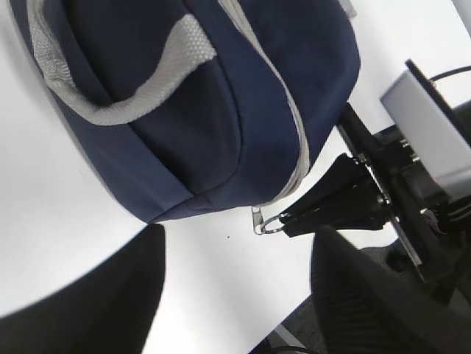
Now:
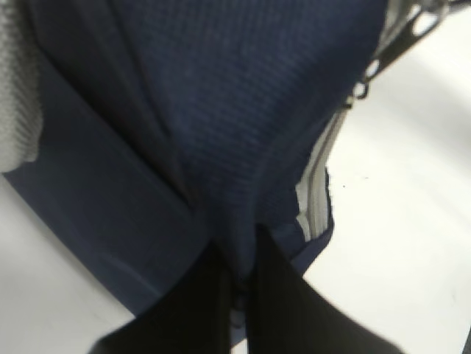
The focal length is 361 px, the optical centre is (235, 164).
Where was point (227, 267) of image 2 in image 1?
on the gripper
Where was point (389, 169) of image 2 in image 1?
[336, 143]
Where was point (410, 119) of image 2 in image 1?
[370, 110]
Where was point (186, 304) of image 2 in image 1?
on the gripper
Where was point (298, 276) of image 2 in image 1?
on the gripper
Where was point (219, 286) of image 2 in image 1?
on the gripper
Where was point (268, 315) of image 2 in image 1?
on the gripper
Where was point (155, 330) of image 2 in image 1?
on the gripper
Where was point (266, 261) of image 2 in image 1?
on the gripper
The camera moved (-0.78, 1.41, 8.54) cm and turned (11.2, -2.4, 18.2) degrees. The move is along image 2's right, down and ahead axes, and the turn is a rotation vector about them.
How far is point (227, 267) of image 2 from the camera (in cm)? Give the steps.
Match in image 1: it moves with the camera, so can't triangulate
Depth ≈ 9.0 cm
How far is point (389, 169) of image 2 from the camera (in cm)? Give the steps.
Match in image 1: (336, 143)
Lens distortion: small
Corrected for the turn = (336, 143) rotated by (-11.2, 2.4, -18.2) degrees = (352, 179)
Shift in x = 352 − 389 = -37 px
Pixels from centre = 352 − 235 = 117 px
Depth = (focal length × move right − pixels from centre × move ahead) ÷ shift = (361 × (-0.78) − 117 × 8.54) ÷ (-37) = (-281.58 − 999.18) ÷ (-37) = -1280.76 ÷ (-37) = 34.6 cm
